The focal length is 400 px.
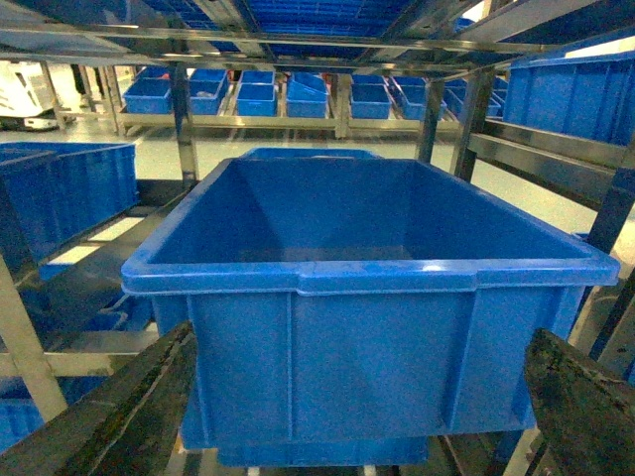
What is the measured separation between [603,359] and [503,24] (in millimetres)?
537

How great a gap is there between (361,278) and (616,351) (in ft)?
1.583

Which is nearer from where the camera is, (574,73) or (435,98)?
(574,73)

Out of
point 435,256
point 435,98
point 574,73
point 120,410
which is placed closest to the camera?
point 120,410

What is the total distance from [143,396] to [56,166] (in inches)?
31.47

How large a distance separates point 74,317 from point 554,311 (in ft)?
1.780

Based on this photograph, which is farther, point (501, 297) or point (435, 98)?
point (435, 98)

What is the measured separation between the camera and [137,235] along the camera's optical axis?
729 mm

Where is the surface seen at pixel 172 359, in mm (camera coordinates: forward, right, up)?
(82, -32, -24)

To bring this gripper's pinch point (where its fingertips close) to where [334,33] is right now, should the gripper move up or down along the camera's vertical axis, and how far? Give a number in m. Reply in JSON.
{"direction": "up", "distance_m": 0.390}

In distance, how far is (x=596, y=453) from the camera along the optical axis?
2.99 inches

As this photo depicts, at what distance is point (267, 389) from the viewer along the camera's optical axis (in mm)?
293

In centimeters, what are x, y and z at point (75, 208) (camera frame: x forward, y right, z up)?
(79.3, -50.3, 7.5)

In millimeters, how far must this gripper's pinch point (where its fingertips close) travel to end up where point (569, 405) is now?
47

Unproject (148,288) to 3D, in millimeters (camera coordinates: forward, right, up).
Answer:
(247, -111, -27)

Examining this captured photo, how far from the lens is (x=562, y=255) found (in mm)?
325

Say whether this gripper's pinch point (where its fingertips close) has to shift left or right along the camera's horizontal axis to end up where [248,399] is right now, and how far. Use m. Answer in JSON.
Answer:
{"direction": "left", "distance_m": 0.066}

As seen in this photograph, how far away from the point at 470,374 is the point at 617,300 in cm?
30.0

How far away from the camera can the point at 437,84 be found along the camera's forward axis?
1.023 m

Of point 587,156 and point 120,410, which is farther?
point 587,156

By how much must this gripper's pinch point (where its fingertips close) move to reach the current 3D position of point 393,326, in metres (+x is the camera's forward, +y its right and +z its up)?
(0.180, 0.040, -0.035)

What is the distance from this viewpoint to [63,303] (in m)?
0.486

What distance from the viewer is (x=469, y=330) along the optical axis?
0.282 m

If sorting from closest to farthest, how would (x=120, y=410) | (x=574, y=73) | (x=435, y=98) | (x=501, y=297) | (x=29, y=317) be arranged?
1. (x=120, y=410)
2. (x=501, y=297)
3. (x=29, y=317)
4. (x=574, y=73)
5. (x=435, y=98)

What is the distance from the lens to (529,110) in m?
1.015

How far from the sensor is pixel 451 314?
280mm

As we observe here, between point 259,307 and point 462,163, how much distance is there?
0.937m
